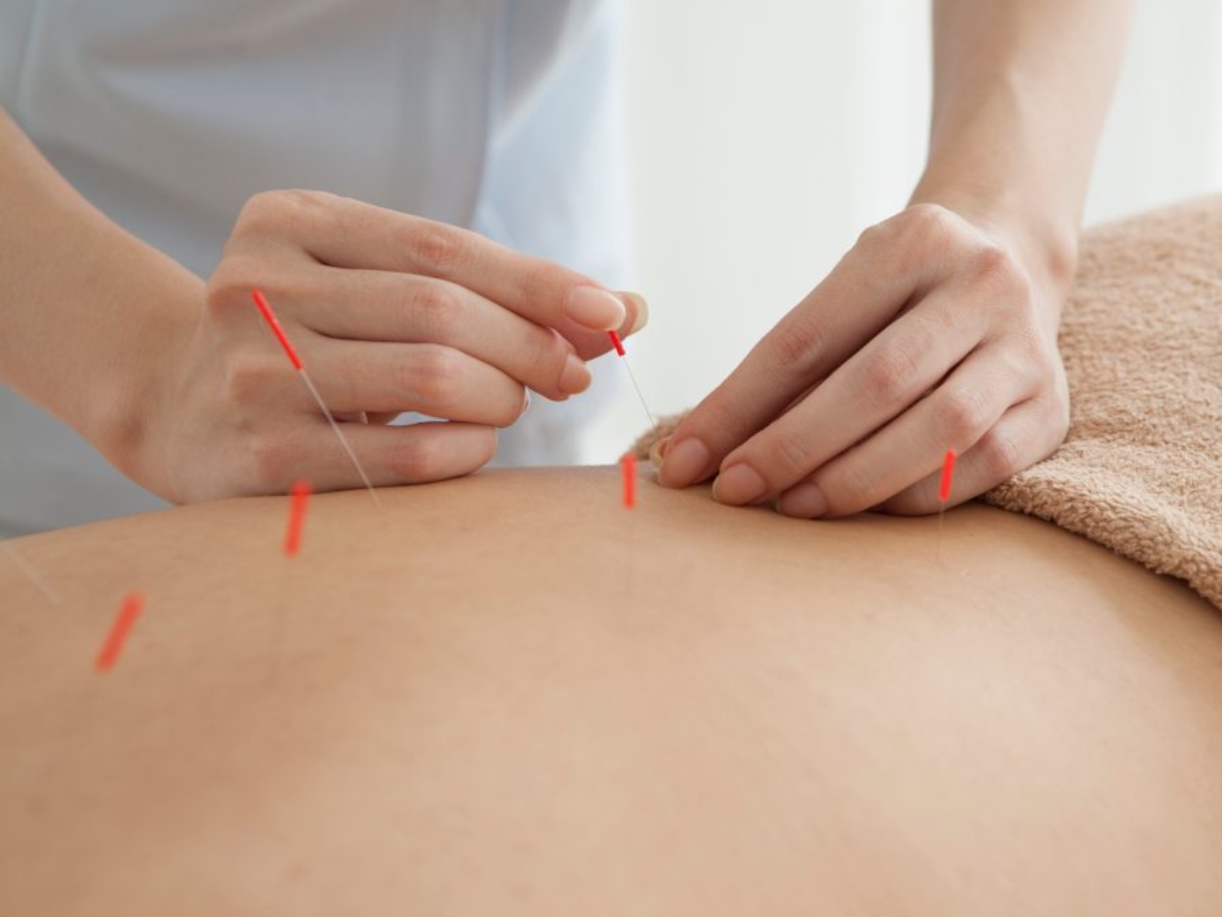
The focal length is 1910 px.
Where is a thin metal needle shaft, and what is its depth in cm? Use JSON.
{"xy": [341, 436], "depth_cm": 44.2}
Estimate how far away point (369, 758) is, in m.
0.342
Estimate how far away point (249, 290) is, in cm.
44.0
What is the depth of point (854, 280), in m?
0.449
